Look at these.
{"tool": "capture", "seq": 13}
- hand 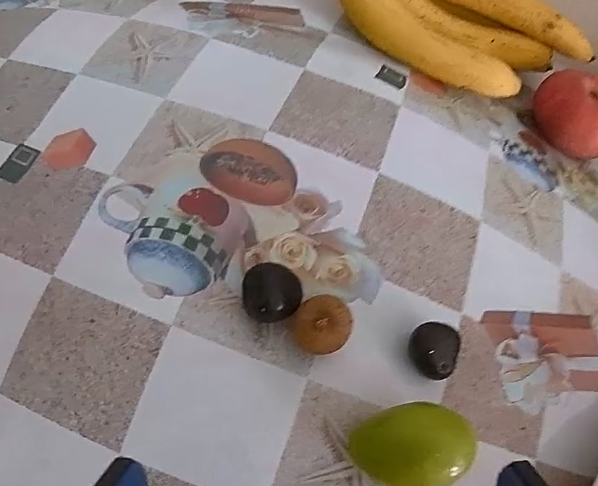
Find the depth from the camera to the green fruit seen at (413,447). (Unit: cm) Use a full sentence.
From the look of it, the green fruit seen at (413,447) is 15.6 centimeters from the camera.
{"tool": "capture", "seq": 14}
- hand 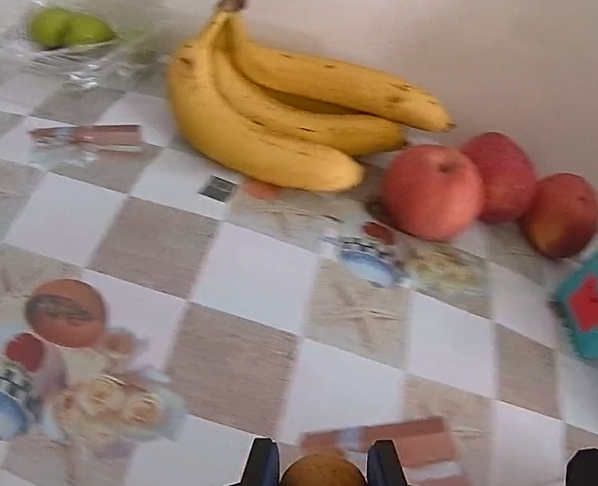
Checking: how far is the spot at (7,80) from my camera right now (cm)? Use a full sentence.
The depth of the spot at (7,80) is 34.4 centimeters.
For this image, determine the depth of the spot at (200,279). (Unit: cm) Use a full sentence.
The spot at (200,279) appears at a camera distance of 25.4 centimeters.
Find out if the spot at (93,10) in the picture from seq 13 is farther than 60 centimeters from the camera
Nope
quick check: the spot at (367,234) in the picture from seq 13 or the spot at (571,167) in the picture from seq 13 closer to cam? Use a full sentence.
Between the spot at (367,234) in the picture from seq 13 and the spot at (571,167) in the picture from seq 13, the lens is nearest to the spot at (367,234) in the picture from seq 13.
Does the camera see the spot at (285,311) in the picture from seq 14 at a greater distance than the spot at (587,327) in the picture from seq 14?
Nope
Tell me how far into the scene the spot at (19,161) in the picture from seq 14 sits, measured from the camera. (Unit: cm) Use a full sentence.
The photo places the spot at (19,161) in the picture from seq 14 at a depth of 27.9 centimeters.
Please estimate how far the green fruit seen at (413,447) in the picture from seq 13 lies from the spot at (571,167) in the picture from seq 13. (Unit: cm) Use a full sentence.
The estimated distance from the spot at (571,167) in the picture from seq 13 to the green fruit seen at (413,447) in the picture from seq 13 is 26.5 centimeters.
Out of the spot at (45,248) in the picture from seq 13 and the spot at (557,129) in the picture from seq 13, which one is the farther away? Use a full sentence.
In terms of distance to the camera, between the spot at (45,248) in the picture from seq 13 and the spot at (557,129) in the picture from seq 13 the larger belongs to the spot at (557,129) in the picture from seq 13.
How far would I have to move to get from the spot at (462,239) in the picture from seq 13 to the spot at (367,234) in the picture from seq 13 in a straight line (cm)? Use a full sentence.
The spot at (462,239) in the picture from seq 13 and the spot at (367,234) in the picture from seq 13 are 5.7 centimeters apart.
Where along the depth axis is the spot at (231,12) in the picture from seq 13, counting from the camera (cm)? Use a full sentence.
Along the camera's viewing axis, the spot at (231,12) in the picture from seq 13 is 30.3 centimeters out.
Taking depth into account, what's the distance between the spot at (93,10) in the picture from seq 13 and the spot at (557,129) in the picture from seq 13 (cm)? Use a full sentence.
The direct distance between the spot at (93,10) in the picture from seq 13 and the spot at (557,129) in the picture from seq 13 works out to 35.5 centimeters.
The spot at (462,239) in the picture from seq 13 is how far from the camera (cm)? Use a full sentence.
The z-distance from the camera to the spot at (462,239) in the picture from seq 13 is 24.1 centimeters.
